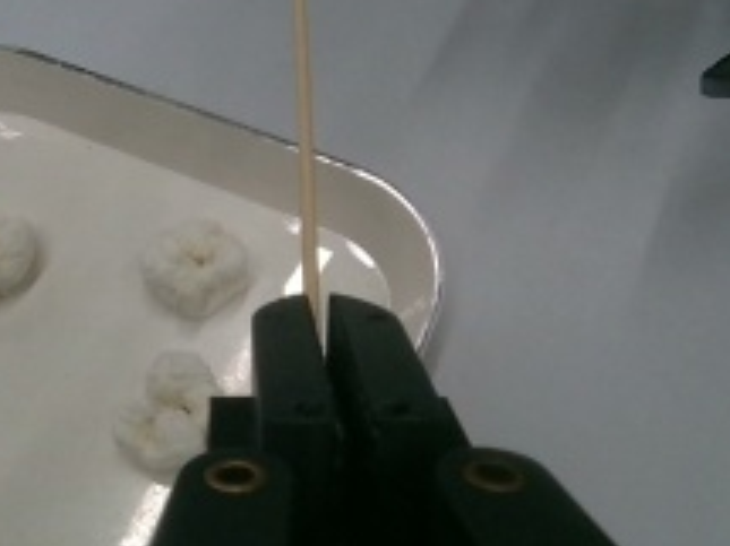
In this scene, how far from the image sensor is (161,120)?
0.180m

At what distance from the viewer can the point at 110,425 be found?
14.9cm

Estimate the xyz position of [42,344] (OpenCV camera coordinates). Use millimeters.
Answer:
(-73, 16, 157)

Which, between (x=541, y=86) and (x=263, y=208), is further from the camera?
(x=541, y=86)

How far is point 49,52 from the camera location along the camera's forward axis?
0.687 ft

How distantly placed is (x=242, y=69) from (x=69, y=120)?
0.053 m

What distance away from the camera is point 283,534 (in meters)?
0.061

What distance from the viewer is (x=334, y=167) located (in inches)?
6.83

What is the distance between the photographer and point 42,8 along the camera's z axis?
219 mm

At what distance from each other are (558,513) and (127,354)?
0.116 metres

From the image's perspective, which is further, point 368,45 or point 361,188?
point 368,45

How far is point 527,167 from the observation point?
20.5 cm

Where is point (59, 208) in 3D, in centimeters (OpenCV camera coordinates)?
(-7.7, -1.7, 17.7)

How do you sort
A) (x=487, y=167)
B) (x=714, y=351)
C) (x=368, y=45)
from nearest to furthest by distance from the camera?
(x=714, y=351) → (x=487, y=167) → (x=368, y=45)

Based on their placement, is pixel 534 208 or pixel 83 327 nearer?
pixel 83 327

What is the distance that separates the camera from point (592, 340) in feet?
0.587

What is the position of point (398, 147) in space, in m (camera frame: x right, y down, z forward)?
(0.008, -0.034, 0.204)

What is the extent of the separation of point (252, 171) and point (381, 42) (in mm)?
70

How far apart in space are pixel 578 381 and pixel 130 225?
0.111m

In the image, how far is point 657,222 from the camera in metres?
0.200

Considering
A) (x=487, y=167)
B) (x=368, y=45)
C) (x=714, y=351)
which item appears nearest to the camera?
(x=714, y=351)

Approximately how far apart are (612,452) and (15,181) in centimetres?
15.6

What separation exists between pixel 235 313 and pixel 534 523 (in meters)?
0.113
